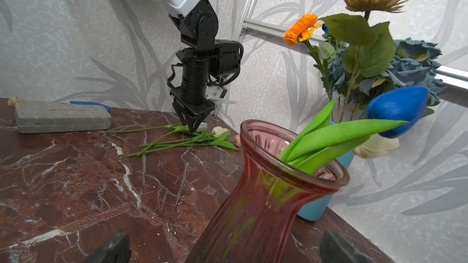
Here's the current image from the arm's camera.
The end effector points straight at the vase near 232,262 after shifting 1.1 centimetres right and 9.9 centimetres down.
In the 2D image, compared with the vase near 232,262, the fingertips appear higher.
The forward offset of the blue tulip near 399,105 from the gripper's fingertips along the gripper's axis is 8.2 centimetres.
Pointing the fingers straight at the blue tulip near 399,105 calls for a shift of 14.2 centimetres right and 3.4 centimetres up.
